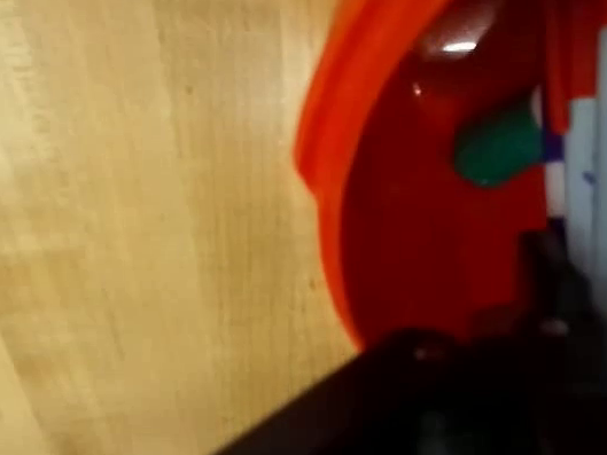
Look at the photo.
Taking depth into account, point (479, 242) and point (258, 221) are 6 cm apart.
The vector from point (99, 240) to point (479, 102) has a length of 10 cm.
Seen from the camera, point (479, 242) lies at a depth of 19 cm.
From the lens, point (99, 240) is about 23 cm away.
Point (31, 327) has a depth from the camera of 24 cm.
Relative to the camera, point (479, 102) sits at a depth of 19 cm.
